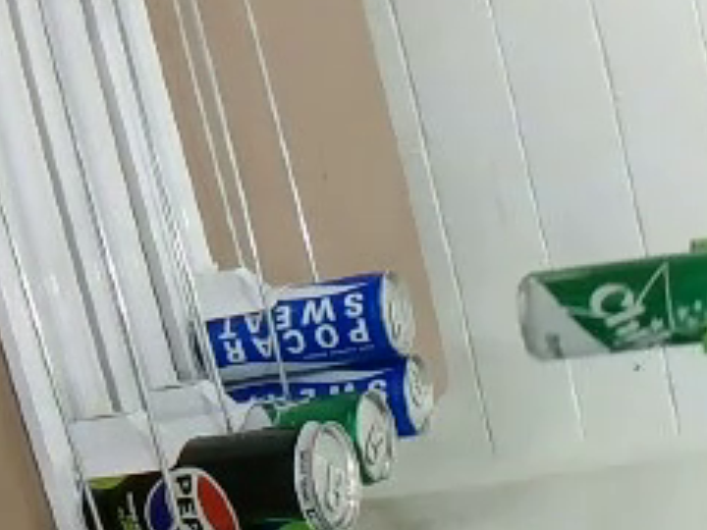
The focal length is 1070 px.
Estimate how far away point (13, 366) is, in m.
0.513
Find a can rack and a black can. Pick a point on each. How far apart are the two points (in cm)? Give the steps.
Can rack: pixel (66, 142), depth ≈ 56.9 cm
Black can: pixel (263, 484), depth ≈ 48.9 cm
Difference in the image plane ≈ 21.7 cm
Depth difference = 56.9 - 48.9 = 8.0 cm
Total distance = √(difference in the image plane² + depth difference²) = √(21.7² + 8.0²) = 23.1 cm
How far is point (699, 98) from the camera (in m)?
1.841
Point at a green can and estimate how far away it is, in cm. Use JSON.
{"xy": [687, 298], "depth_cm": 53.5}
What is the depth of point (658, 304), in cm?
54.1
